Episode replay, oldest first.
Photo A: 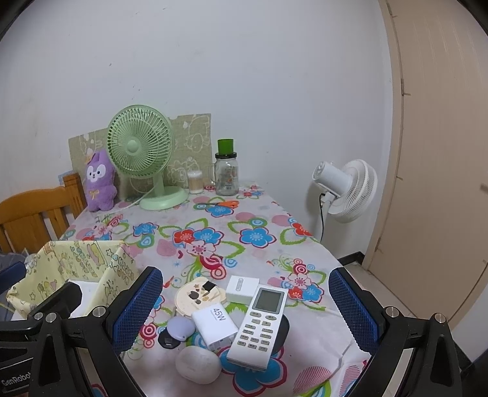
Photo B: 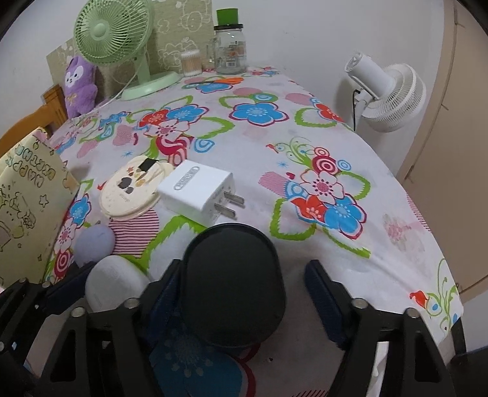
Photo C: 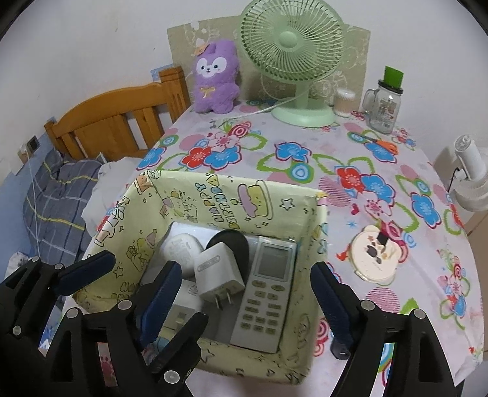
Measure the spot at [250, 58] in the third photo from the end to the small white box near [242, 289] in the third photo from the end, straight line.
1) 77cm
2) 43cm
1)
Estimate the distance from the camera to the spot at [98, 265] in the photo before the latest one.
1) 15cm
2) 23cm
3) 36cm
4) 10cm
4)
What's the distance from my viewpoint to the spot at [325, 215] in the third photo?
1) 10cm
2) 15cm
2)
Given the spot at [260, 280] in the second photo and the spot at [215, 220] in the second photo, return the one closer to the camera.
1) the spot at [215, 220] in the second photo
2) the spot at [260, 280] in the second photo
2)
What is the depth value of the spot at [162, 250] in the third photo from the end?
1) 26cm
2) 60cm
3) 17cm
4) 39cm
4)
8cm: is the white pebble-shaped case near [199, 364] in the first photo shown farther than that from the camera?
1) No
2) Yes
2)
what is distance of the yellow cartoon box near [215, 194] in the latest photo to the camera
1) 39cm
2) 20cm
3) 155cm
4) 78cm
2)
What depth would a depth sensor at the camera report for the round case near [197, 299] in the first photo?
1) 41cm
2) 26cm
2)
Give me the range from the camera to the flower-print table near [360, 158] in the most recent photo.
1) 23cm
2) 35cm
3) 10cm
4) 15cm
2)
